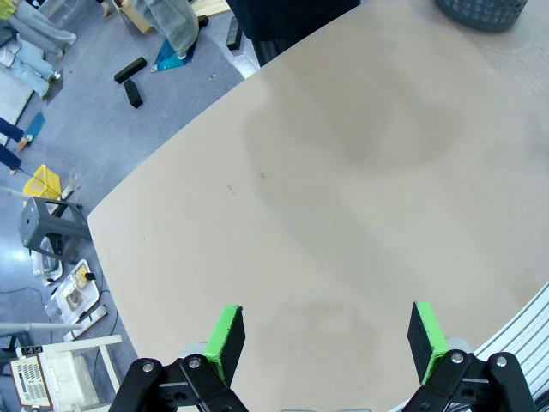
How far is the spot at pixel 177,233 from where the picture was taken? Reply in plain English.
The depth at the spot at pixel 177,233 is 51.4 centimetres.
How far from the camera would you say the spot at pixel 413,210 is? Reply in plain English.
The spot at pixel 413,210 lies at roughly 40.5 centimetres from the camera.
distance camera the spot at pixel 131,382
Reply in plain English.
The spot at pixel 131,382 sits 8.6 centimetres from the camera.
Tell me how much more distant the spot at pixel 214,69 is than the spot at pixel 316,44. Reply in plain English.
With the spot at pixel 316,44 set to zero depth, the spot at pixel 214,69 sits at 122.5 centimetres.
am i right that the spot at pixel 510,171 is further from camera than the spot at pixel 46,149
no
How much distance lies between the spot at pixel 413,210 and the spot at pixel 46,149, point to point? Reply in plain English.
distance from the spot at pixel 413,210 to the spot at pixel 46,149 is roughly 284.4 centimetres
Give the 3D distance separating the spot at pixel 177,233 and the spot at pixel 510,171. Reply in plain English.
A straight line from the spot at pixel 177,233 to the spot at pixel 510,171 would be 54.9 centimetres long.
